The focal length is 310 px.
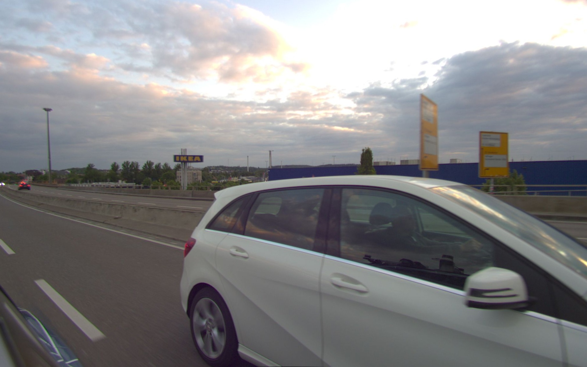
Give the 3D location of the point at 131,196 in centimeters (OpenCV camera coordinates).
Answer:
(-1805, 156, 3502)

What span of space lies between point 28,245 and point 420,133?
14.8 m

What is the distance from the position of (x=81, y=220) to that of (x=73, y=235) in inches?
216

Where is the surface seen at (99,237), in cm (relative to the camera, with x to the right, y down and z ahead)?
(-570, 159, 917)

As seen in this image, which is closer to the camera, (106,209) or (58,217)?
(106,209)

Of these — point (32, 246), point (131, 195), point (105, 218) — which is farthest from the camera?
point (131, 195)

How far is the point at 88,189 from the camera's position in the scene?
1986 inches

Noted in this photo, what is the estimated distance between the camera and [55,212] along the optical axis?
60.0 ft

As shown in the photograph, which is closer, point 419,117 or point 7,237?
point 7,237

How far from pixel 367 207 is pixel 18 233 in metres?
12.3

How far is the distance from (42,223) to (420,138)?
667 inches

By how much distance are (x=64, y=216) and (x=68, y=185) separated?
57.6m

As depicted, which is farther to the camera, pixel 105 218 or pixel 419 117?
pixel 419 117

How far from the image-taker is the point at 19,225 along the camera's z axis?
12076 mm

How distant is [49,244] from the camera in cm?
790

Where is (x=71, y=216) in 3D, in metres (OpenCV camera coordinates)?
(-11.18, 1.69, 15.71)

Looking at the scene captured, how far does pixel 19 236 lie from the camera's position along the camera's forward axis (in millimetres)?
9326

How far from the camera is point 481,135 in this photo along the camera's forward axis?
2343 cm

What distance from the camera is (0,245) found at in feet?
25.9

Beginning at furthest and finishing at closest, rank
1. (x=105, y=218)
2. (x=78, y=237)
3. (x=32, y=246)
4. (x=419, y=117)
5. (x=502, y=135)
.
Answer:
(x=502, y=135) > (x=419, y=117) > (x=105, y=218) > (x=78, y=237) > (x=32, y=246)

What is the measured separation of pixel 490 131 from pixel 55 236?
27.4m

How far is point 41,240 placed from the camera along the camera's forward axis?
8.54 meters

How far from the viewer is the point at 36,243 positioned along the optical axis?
27.0ft
